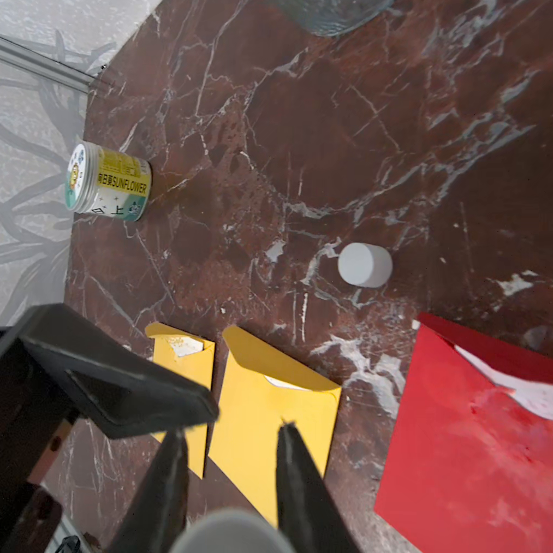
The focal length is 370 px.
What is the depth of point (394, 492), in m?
0.201
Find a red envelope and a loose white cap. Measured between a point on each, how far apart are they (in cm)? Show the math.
Red envelope: pixel (539, 455), depth ≈ 15.7 cm
Loose white cap: pixel (365, 265), depth ≈ 21.3 cm
Difference across the image ≈ 8.9 cm
Depth difference = 21.3 - 15.7 = 5.6 cm
Distance = √(difference across the image² + depth difference²) = √(8.9² + 5.6²) = 10.5 cm
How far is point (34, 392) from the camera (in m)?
0.155
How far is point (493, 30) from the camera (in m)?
0.199
